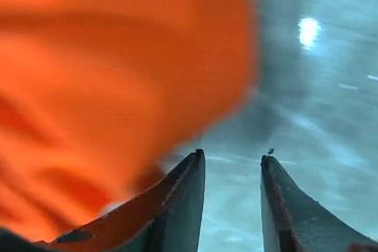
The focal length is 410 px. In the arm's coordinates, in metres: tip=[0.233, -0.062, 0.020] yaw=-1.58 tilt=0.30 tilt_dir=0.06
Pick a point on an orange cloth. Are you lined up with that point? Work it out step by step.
Orange cloth: at (74, 40)
Where the gripper would land: (234, 139)
Error right in the image ≈ -0.052 m
Error up in the image ≈ 0.044 m
Image right, in the arm's axes = (cos(yaw), sin(yaw)) = (cos(-1.58), sin(-1.58)) = (-0.009, -1.000)
Image up, in the arm's axes = (-sin(yaw), cos(yaw)) = (1.000, -0.009)
Move = error right × image right + error up × image up = -0.052 × (-0.009, -1.000) + 0.044 × (1.000, -0.009) = (0.044, 0.052) m
Goal = tip + move = (0.233, -0.062) + (0.044, 0.052) = (0.277, -0.010) m
Length of the move = √(0.044² + 0.052²) = 0.068 m
Lined up (within 0.02 m)? 0.068 ≥ 0.02, so no
